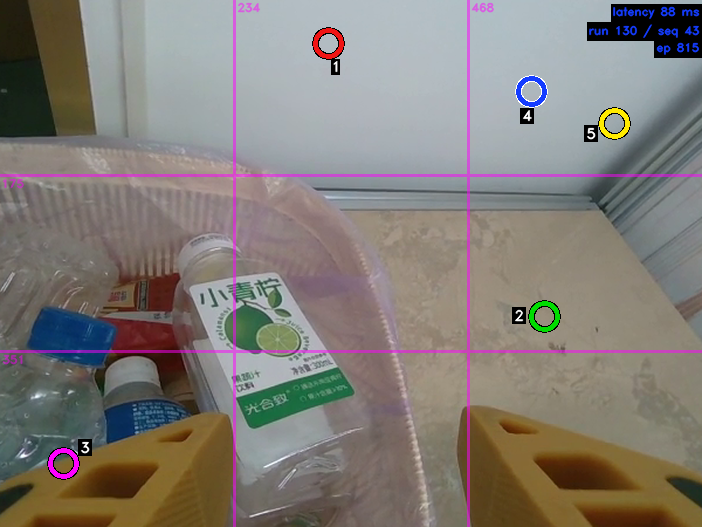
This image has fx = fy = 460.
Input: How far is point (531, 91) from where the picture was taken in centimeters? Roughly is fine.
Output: The camera is 75 cm from point (531, 91).
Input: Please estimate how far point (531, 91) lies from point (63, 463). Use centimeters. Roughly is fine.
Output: 82 cm
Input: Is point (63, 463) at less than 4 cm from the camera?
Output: nope
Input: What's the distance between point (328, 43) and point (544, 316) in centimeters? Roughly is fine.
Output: 50 cm
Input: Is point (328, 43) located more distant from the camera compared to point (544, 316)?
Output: nope
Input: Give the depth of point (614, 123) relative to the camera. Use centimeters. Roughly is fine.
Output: 88 cm from the camera.
